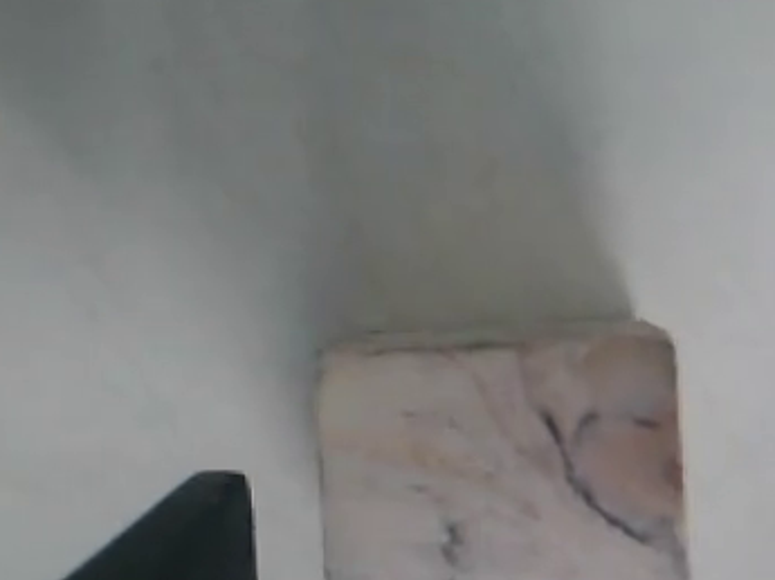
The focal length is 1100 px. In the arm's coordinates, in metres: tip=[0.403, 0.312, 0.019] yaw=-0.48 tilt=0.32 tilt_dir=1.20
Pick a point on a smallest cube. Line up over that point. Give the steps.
Smallest cube: pixel (504, 513)
Where the gripper would land: (523, 539)
Error right in the picture ≈ -0.001 m
Error up in the picture ≈ 0.003 m
Picture right, in the arm's axes = (cos(yaw), sin(yaw)) = (cos(-0.48), sin(-0.48)) = (0.887, -0.462)
Picture up, in the arm's axes = (-sin(yaw), cos(yaw)) = (0.462, 0.887)
Move = error right * picture right + error up * picture up = -0.001 * (0.887, -0.462) + 0.003 * (0.462, 0.887) = (0.000, 0.003) m
Target = tip + move = (0.403, 0.312) + (0.000, 0.003) = (0.403, 0.315) m
Length of the move = sqrt(0.000^2 + 0.003^2) = 0.003 m
Lined up before the move (within 0.02 m)? 0.003 < 0.02, so yes
